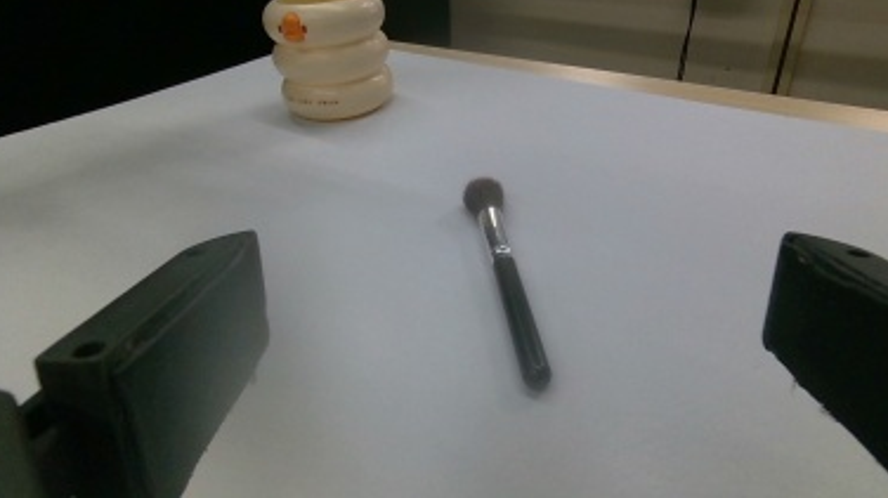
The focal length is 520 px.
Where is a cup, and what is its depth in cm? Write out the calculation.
Pixel: (324, 53)
Opposite edges: (274, 60), (387, 46)
Apparent span = √((387 - 274)² + (60 - 46)²) = 114 px
Actual span ≈ 9.6 cm
Depth = focal length × actual span / apparent span = 520 × 9.6 / 114 = 43.8 cm
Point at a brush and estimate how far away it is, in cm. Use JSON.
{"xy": [508, 279], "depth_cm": 24.5}
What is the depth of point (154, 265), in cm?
29.3
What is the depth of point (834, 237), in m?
0.267
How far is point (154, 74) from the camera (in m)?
0.874
